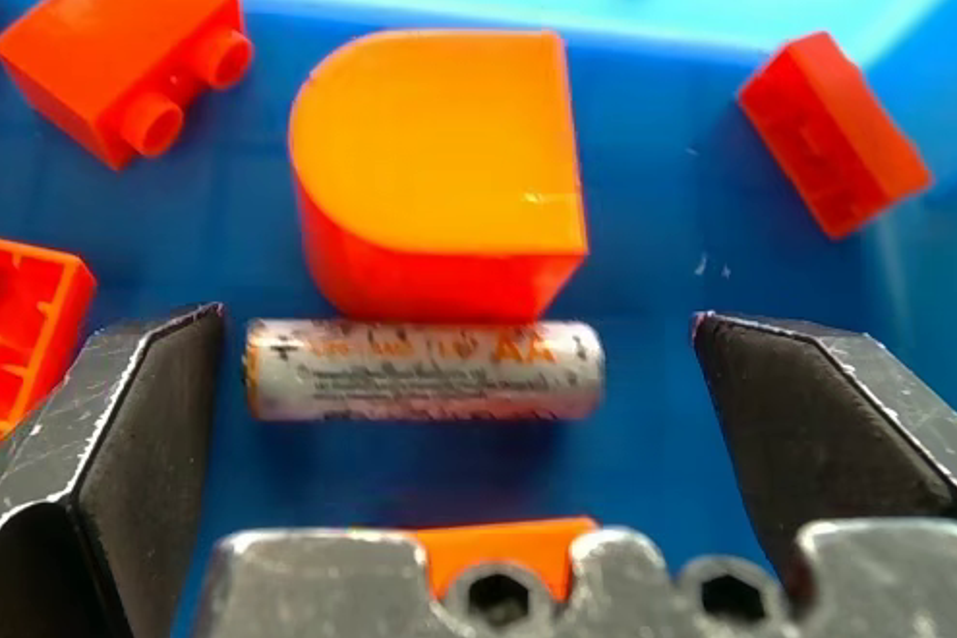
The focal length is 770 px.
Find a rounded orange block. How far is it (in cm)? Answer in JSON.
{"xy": [439, 173], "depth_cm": 9.5}
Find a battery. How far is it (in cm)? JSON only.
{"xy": [424, 372], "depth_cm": 10.6}
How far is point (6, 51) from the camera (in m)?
0.110
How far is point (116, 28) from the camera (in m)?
0.114
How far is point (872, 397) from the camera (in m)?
0.070
